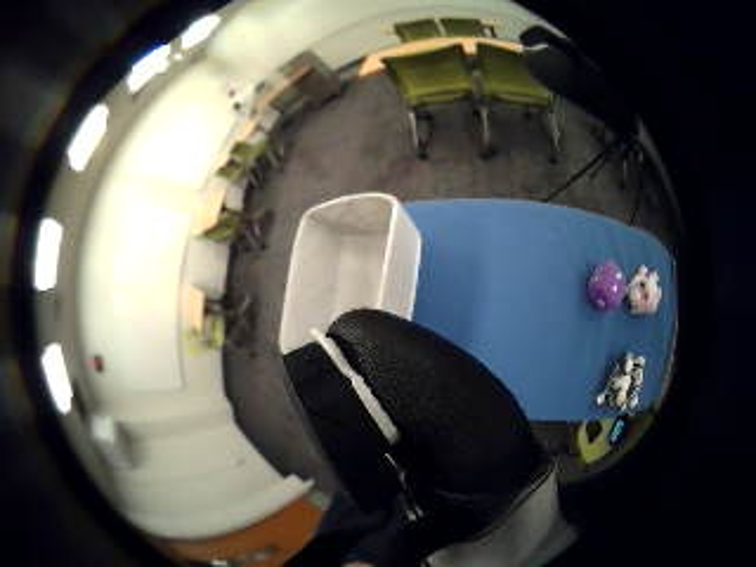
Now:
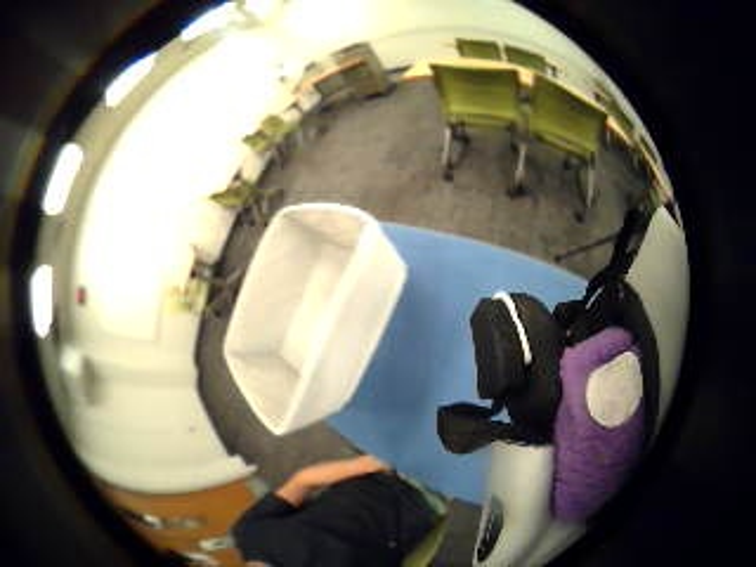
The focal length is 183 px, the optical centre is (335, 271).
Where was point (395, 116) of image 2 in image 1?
[356, 113]
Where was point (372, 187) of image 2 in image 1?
[356, 184]
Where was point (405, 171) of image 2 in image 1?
[382, 161]
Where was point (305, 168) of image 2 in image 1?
[285, 185]
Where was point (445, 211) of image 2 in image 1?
[429, 187]
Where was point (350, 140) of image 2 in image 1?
[321, 146]
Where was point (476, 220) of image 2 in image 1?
[458, 188]
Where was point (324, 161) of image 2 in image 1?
[303, 173]
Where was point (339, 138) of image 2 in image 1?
[309, 147]
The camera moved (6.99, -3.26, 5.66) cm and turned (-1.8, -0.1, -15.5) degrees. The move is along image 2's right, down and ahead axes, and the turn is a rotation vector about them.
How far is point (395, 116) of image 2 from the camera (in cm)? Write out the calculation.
In image 1: (356, 113)
Lens distortion: too large to triangulate
Depth by eye ≈ 159.7 cm
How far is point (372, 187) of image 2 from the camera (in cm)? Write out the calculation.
In image 1: (356, 184)
Lens distortion: small
With the camera's turn undone = (356, 184) rotated by (1.8, 0.1, 15.5) degrees = (380, 186)
Shift in x = 380 - 372 = 8 px, too small to triangulate
Depth by eye ≈ 137.2 cm
